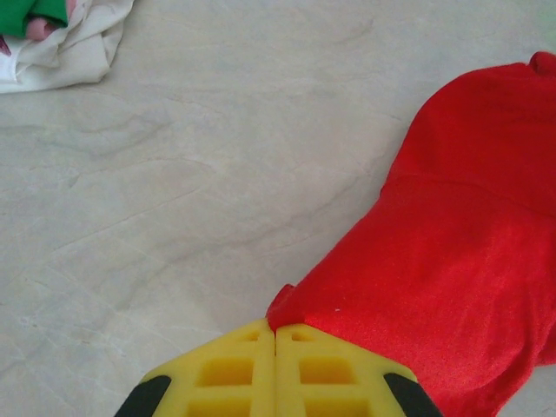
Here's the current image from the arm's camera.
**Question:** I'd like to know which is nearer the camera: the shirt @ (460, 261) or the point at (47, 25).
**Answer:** the shirt @ (460, 261)

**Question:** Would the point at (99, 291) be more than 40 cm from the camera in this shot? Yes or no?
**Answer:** no

